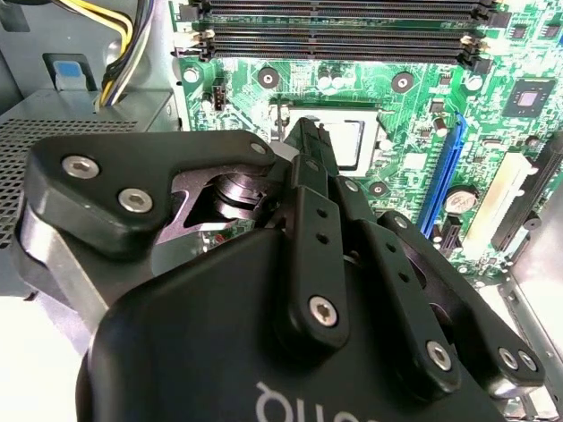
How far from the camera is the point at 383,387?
0.069 meters

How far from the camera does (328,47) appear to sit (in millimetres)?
183

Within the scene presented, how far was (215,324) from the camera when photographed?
6.4 centimetres

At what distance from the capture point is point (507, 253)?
0.284 meters

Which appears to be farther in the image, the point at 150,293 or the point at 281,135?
the point at 281,135

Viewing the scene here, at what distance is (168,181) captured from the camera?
85 mm

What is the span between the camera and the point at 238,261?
80 mm

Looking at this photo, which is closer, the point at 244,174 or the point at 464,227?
the point at 244,174

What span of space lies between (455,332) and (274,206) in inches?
2.66

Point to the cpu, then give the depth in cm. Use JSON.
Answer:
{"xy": [351, 143], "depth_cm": 21.9}

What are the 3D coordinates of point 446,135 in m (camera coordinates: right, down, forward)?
(0.102, -0.047, 0.218)

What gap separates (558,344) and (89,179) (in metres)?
0.308

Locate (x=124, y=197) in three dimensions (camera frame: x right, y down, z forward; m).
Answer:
(-0.033, -0.003, 0.074)

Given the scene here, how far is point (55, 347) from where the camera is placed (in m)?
0.120

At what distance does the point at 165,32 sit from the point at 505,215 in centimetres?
25.1

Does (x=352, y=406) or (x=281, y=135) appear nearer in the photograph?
(x=352, y=406)

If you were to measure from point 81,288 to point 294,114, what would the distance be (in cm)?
16.5

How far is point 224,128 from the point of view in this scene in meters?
0.224
